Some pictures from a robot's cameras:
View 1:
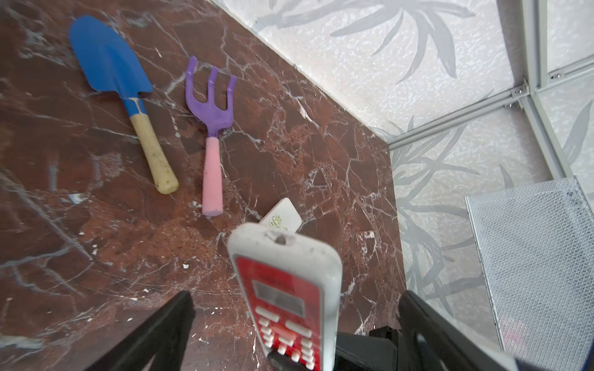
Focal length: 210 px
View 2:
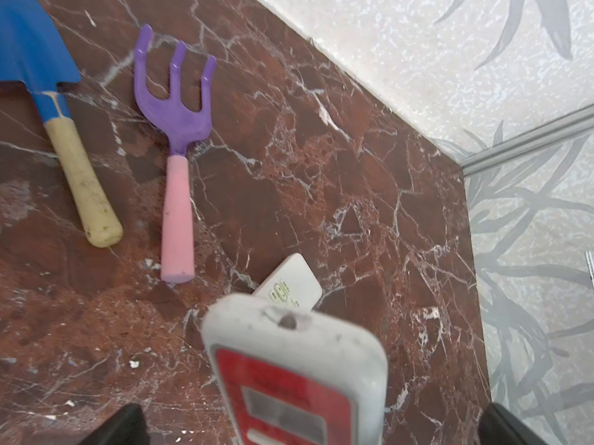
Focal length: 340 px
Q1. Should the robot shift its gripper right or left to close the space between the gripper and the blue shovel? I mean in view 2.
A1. Left.

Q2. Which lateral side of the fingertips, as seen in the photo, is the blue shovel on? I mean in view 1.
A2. Left.

